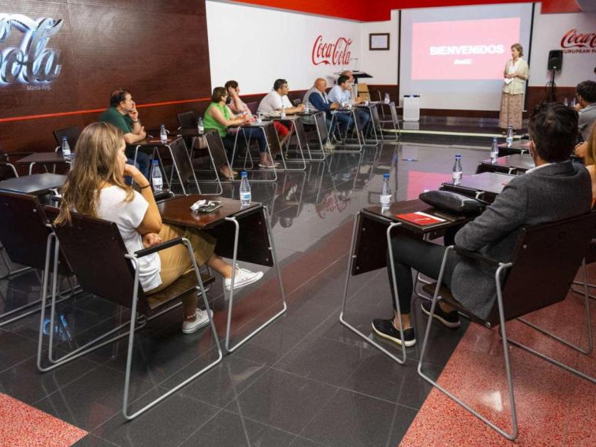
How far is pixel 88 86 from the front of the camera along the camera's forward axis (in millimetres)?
6327

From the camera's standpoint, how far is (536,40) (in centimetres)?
1076

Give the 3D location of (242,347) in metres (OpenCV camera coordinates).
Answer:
(-0.31, 0.70, 2.89)

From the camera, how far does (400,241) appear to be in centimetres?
264

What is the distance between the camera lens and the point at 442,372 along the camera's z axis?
2541 millimetres

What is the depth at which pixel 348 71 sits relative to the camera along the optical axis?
994 cm

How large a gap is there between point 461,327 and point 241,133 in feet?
17.3

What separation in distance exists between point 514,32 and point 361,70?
12.2 feet

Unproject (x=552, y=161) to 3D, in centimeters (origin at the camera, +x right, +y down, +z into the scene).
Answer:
(108, -26, 211)

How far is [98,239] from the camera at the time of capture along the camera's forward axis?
228 cm

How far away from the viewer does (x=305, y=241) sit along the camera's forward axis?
451 cm

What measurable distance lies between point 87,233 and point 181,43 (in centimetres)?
587

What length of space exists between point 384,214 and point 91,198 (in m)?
1.43

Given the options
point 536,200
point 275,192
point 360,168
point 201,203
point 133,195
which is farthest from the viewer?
point 360,168

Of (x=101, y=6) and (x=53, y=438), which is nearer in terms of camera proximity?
(x=53, y=438)

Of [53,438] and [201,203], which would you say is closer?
[53,438]

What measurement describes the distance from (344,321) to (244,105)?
5.50 m

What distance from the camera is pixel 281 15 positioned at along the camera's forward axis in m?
9.54

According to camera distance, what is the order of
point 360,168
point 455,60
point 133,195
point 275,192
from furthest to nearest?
point 455,60
point 360,168
point 275,192
point 133,195

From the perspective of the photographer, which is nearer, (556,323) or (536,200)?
(536,200)

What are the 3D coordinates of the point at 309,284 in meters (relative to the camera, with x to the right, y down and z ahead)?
(0.08, 0.44, 3.66)

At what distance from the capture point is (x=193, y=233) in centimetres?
298

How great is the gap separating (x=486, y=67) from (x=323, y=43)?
3.66m
